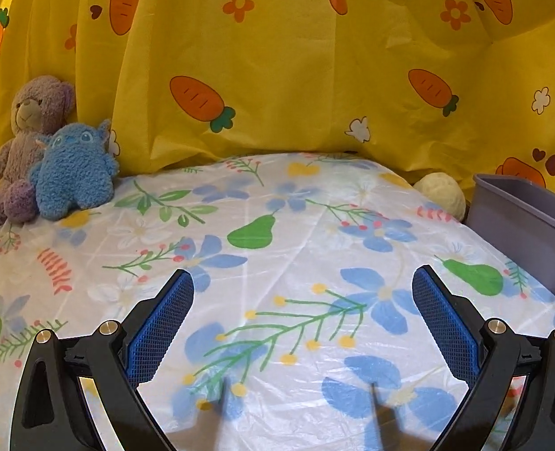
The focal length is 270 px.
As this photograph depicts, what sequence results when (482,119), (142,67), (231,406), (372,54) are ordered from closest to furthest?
(231,406), (142,67), (372,54), (482,119)

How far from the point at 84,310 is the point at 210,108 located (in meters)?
0.470

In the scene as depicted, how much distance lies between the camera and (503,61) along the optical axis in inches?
15.99

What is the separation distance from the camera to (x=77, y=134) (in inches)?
16.12

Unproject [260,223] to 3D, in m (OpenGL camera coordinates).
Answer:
(-0.023, 0.002, -0.380)

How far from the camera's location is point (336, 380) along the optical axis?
0.178 meters

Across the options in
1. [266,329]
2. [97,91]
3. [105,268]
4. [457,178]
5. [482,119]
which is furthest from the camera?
[457,178]

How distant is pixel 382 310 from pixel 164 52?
0.562 meters

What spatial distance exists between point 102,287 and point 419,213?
45.4cm

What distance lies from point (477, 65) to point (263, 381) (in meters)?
0.800

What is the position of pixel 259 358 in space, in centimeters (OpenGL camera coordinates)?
(-1.7, -10.7, -19.8)

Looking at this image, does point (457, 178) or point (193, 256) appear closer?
point (193, 256)

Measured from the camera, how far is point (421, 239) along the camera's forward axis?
332 mm

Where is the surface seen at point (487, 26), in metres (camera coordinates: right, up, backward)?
(0.524, 0.491, -0.379)

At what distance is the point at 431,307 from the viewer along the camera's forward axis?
0.288 feet

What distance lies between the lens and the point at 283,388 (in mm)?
175

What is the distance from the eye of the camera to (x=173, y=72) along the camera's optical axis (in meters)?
0.463

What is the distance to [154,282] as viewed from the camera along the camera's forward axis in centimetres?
27.3

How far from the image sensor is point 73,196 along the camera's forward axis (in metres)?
0.393

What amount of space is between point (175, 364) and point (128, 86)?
0.452 m

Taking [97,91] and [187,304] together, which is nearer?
[187,304]

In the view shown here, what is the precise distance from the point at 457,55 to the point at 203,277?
28.70 inches

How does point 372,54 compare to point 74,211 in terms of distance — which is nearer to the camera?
point 74,211
